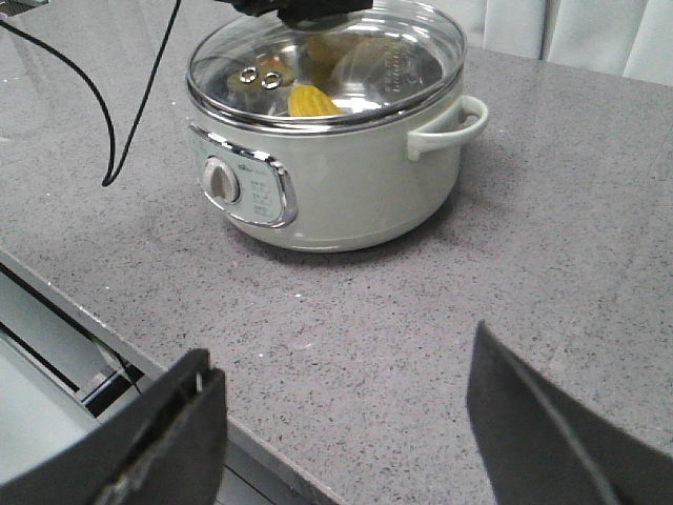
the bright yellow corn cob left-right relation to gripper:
Left
